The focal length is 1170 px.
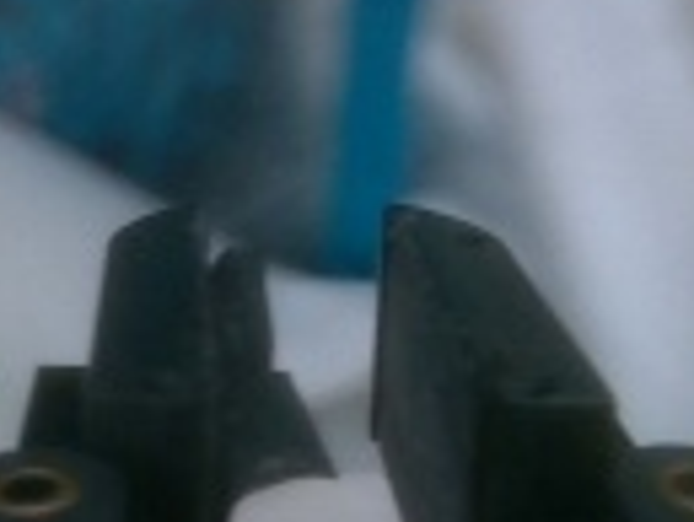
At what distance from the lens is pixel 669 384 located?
201mm

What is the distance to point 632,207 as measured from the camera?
21.5cm

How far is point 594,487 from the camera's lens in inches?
3.01

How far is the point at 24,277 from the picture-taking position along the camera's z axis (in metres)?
0.19

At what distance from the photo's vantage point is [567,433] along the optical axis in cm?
7.6

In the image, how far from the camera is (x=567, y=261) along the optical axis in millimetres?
209

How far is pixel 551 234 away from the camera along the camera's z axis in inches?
8.30

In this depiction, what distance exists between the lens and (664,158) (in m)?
0.22
